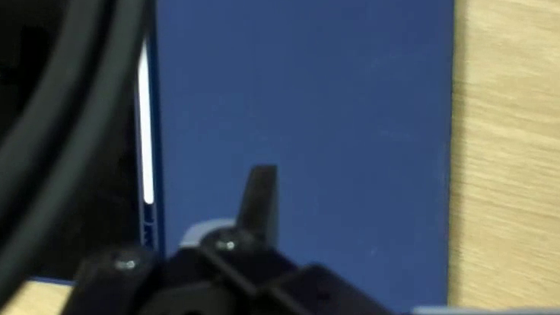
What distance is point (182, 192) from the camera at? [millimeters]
Roughly 400 mm from the viewpoint.
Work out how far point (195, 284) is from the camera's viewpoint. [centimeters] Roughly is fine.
Depth: 11 cm.
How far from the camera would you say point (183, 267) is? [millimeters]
Roughly 117 mm from the viewpoint.
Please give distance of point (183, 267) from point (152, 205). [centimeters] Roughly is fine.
Around 30 cm, point to point.
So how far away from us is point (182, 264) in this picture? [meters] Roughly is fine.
I'd estimate 0.12 m.
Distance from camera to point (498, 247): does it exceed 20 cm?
Yes
